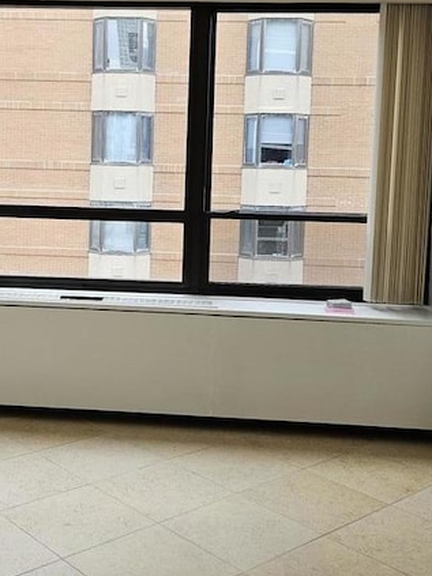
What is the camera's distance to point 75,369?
4.37 m

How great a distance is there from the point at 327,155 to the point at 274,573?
247 cm

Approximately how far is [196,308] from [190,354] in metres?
0.26

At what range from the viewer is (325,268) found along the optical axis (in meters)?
4.69

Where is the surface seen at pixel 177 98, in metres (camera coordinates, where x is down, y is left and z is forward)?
(-1.12, 0.23, 4.52)

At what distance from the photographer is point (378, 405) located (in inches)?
170

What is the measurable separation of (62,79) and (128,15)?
55 cm

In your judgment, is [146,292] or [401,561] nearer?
[401,561]

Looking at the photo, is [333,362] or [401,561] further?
[333,362]

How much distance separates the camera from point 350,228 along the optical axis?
4633 mm

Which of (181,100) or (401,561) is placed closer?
(401,561)

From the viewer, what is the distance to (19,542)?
3.04 m

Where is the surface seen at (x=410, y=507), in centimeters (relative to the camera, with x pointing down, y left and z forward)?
(95, -85, 358)

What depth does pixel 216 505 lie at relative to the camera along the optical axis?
3.47 metres

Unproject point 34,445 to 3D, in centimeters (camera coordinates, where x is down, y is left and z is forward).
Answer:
(81, 94, 404)

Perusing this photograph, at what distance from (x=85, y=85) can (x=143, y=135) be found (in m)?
0.46

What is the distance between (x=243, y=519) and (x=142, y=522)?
0.42m

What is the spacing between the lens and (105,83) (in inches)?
178

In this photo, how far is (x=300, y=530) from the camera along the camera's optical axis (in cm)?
330

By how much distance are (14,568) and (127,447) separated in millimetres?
1285

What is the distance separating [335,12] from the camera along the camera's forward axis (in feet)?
14.5
